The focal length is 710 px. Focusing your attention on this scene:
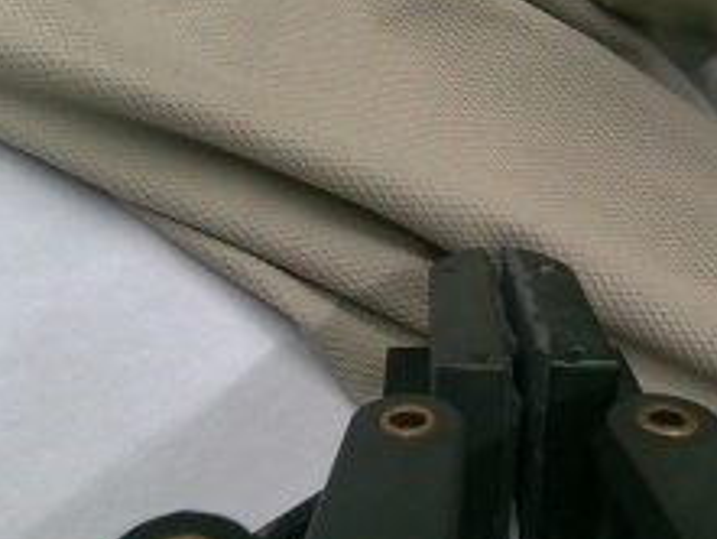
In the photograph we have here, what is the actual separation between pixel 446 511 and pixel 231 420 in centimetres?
7.2

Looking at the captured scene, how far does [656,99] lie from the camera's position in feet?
0.47

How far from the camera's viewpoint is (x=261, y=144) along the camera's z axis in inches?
4.64

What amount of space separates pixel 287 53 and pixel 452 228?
5.1 centimetres

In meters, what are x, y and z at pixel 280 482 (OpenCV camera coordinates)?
(-0.012, 0.034, 0.112)

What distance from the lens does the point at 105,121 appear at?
0.12 meters

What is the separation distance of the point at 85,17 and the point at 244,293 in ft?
0.19

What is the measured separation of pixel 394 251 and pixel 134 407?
0.05m

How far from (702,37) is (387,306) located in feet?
0.41

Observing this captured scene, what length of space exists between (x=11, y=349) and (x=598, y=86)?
12.1cm

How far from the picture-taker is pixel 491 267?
10.3cm

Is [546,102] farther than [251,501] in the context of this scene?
Yes

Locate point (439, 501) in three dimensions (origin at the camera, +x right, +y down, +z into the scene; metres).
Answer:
(0.007, 0.020, 0.060)

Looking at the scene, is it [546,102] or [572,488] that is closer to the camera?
[572,488]

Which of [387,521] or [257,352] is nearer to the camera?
[387,521]

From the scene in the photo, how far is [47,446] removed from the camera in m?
0.12

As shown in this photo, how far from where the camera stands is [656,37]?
178 mm

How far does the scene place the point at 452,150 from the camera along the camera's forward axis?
12.8cm

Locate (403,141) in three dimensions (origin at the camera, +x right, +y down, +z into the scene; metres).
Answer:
(0.008, -0.023, 0.126)

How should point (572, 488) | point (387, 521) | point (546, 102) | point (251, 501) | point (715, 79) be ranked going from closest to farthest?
point (387, 521) → point (572, 488) → point (251, 501) → point (546, 102) → point (715, 79)

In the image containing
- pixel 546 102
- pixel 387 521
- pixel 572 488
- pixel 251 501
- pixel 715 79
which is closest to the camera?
pixel 387 521

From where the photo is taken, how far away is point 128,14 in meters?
0.14

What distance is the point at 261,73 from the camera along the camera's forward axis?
134mm
